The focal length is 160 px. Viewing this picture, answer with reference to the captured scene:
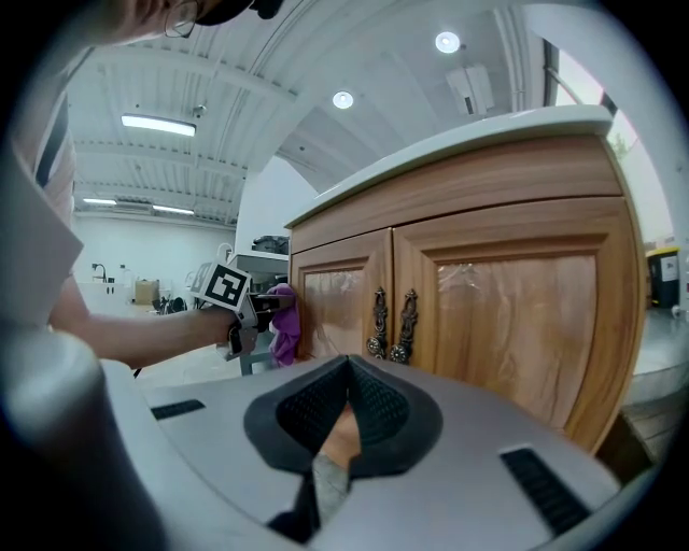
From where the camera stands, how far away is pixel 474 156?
12.8 centimetres

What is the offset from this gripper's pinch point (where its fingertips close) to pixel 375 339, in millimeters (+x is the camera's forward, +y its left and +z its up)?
(89, -41, -26)

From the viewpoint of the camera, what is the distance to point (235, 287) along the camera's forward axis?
0.22 meters

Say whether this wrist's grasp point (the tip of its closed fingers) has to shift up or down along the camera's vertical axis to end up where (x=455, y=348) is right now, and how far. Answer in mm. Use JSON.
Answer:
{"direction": "down", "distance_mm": 24}

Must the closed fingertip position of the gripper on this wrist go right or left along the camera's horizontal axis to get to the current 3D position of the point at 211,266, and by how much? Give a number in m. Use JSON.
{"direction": "left", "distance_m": 0.197}

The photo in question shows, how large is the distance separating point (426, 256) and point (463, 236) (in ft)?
0.15

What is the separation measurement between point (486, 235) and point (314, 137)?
22.265ft

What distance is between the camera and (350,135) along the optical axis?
4.63 meters

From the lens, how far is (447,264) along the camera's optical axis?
16.0 centimetres

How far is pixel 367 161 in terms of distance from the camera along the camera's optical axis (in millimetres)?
5901

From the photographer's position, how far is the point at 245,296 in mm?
239

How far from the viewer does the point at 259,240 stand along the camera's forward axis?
2.31 metres

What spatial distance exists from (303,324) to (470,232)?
34.7 centimetres

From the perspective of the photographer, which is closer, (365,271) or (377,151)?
(365,271)

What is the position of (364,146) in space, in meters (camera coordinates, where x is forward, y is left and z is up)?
(5.165, -0.604, 4.919)

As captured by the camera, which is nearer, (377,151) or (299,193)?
(299,193)

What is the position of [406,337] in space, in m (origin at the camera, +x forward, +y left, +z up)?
(0.179, -0.068, -0.071)

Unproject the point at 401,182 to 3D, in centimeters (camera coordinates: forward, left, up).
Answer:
(19.2, -7.0, 12.5)

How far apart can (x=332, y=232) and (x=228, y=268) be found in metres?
0.18

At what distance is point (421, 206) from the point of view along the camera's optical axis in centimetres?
17.5

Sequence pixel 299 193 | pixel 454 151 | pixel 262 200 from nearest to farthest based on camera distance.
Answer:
pixel 454 151, pixel 262 200, pixel 299 193

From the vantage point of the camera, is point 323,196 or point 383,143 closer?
point 323,196

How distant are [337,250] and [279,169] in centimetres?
461.6

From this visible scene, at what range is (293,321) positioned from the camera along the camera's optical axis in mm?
342

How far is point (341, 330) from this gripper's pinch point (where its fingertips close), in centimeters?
16.6

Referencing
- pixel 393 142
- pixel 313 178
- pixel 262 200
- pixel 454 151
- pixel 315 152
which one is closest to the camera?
pixel 454 151

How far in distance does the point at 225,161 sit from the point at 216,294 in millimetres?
3757
